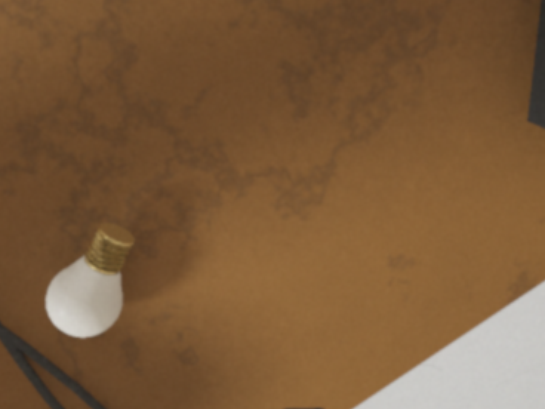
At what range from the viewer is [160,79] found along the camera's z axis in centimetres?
20.5

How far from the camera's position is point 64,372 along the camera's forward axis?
24.0 centimetres

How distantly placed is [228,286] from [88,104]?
87 mm

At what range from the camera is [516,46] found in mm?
203

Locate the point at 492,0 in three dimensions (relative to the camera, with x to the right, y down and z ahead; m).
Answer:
(0.073, -0.067, 0.198)

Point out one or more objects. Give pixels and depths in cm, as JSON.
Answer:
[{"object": "bulb", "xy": [91, 285], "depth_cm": 20.4}]

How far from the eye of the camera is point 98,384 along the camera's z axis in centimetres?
24.4

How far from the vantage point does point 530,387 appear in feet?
0.811

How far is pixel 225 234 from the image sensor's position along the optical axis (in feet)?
0.733

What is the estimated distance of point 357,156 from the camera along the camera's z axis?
0.703 ft

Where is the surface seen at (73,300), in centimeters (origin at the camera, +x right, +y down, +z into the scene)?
(-7.1, 3.4, 20.3)

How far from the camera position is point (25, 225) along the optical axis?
0.727 ft
